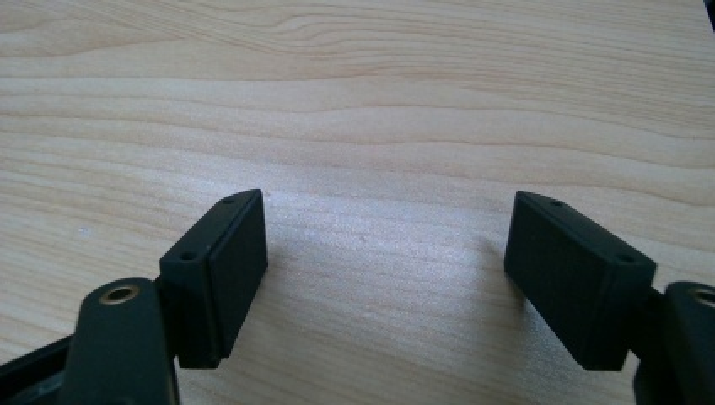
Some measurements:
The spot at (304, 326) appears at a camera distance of 0.136 meters.
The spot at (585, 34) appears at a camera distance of 0.198 meters.
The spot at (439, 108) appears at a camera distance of 0.178 meters.
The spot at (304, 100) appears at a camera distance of 0.180 meters.
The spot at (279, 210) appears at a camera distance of 0.156 meters.
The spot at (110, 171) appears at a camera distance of 0.164 meters.
